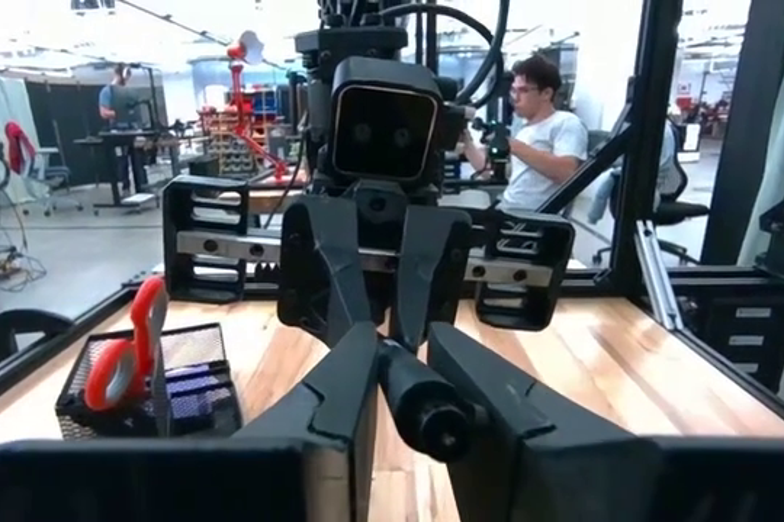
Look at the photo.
Annotating this image, I draw a line starting at the red-handled scissors and ending at the gripper. Does it head left or right?
=> Right.
A stop to keep the red-handled scissors from being dragged toward the gripper should go on which side of the red-handled scissors, right or left, in the camera's view?
=> Right.
Imagine wiping the image blank with a sideways stroke beginning at the left border. Does the organizer @ (x=190, y=408) vanish ahead of the centre point?
=> Yes.
